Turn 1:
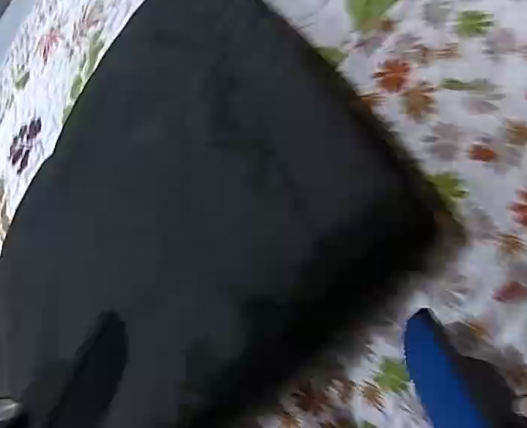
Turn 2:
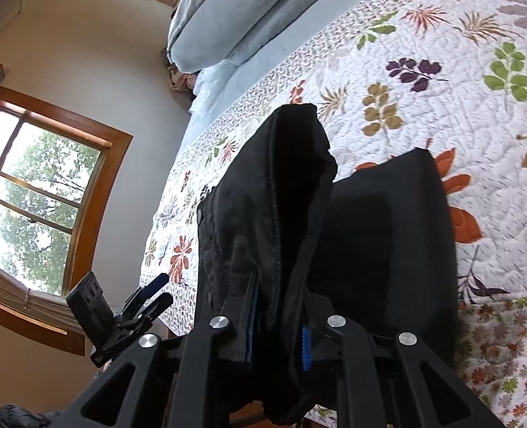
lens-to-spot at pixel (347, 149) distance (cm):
27.6
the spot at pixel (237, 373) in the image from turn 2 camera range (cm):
6.2
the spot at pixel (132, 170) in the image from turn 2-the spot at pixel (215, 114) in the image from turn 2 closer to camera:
spot at pixel (215, 114) in the image from turn 2
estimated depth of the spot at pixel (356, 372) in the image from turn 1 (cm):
15.1
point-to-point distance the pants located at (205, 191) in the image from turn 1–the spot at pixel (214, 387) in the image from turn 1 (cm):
7.4
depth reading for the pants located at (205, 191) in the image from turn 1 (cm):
17.9
